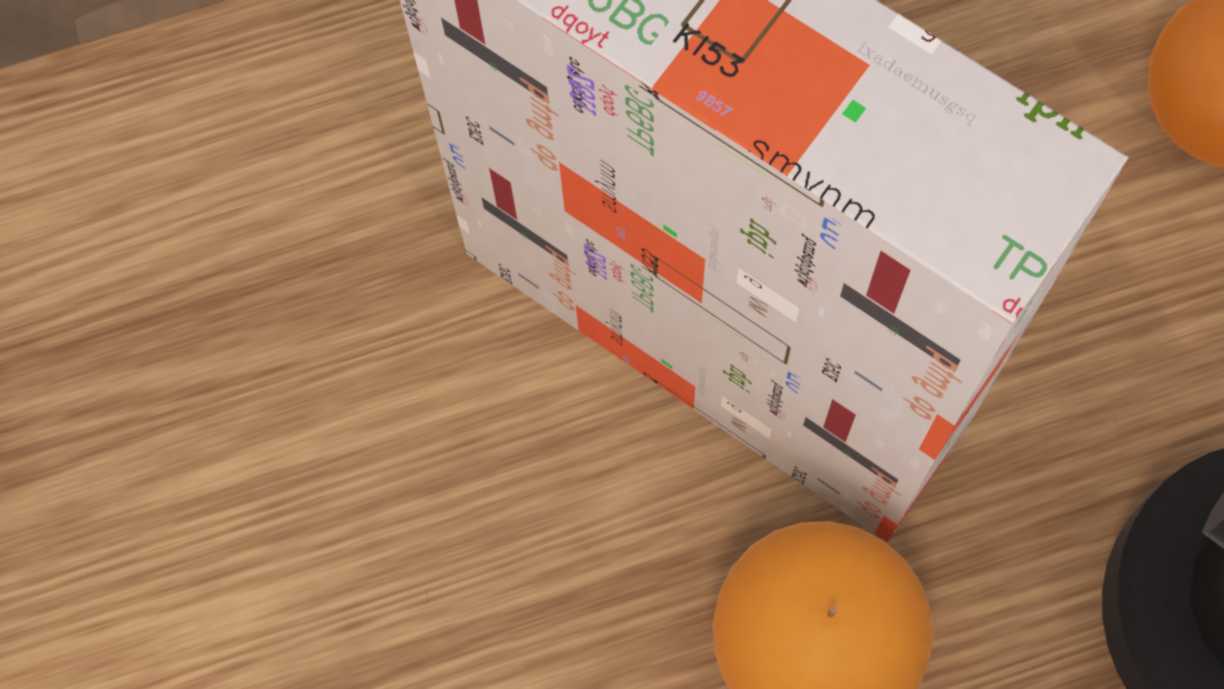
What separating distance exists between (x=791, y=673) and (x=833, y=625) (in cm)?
2.2

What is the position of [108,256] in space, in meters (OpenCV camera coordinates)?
(-0.208, -0.036, 0.805)

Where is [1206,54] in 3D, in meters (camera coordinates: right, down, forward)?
(0.230, -0.112, 0.754)

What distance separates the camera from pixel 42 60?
832 millimetres

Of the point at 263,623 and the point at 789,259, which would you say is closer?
the point at 789,259

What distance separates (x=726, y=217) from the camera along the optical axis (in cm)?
56.7

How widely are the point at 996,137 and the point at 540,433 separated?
0.310 metres

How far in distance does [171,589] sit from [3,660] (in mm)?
69

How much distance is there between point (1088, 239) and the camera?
79.9 cm

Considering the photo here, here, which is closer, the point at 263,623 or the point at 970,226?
the point at 970,226

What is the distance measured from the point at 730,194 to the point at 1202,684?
29.4cm

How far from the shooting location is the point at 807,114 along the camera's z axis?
0.515 m

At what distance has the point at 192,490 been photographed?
0.774 metres

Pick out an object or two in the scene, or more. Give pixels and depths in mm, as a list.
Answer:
- box [766, 212]: 542 mm

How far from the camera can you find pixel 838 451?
0.698 metres

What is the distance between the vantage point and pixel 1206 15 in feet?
2.498

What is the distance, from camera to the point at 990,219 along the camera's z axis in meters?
0.505

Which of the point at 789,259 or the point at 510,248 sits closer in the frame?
the point at 789,259
